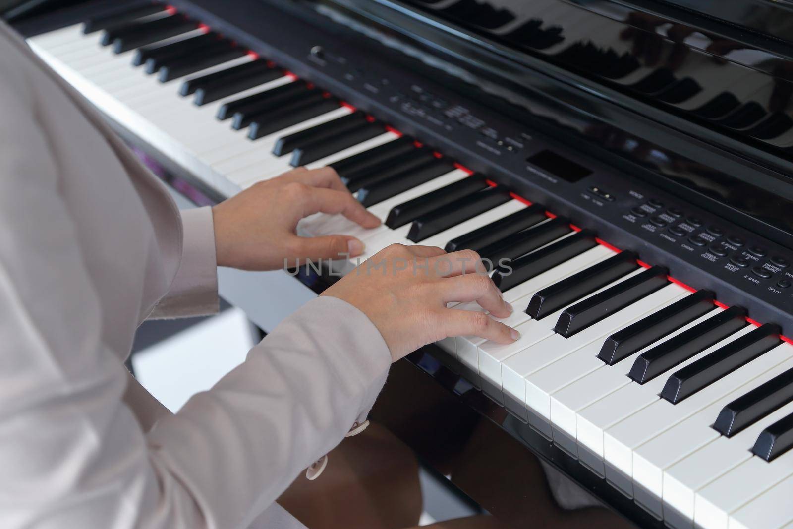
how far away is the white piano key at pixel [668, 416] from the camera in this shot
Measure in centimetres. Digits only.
75.1

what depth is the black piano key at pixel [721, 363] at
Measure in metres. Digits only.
0.778

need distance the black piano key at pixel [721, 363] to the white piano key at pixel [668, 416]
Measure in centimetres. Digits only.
5.4

